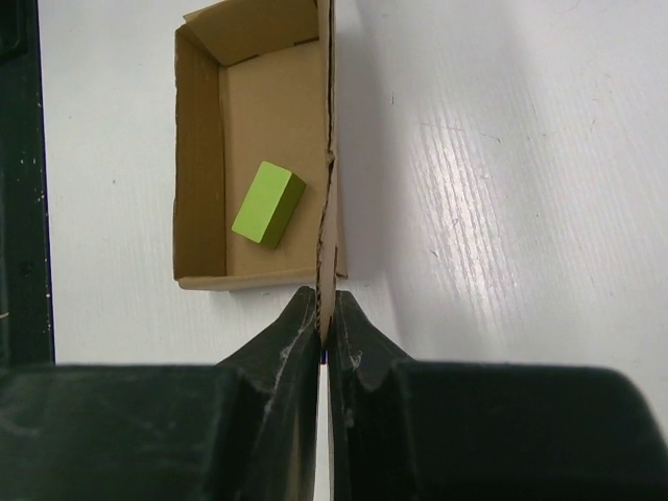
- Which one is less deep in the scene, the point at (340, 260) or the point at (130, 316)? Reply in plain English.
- The point at (340, 260) is nearer the lens.
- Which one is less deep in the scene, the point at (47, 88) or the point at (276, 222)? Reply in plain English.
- The point at (276, 222) is nearer the lens.
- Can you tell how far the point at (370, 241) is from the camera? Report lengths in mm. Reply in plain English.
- Roughly 265 mm.
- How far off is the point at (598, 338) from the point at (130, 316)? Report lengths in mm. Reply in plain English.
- Close to 310 mm.
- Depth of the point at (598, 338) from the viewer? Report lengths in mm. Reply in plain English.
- That's 221 mm.
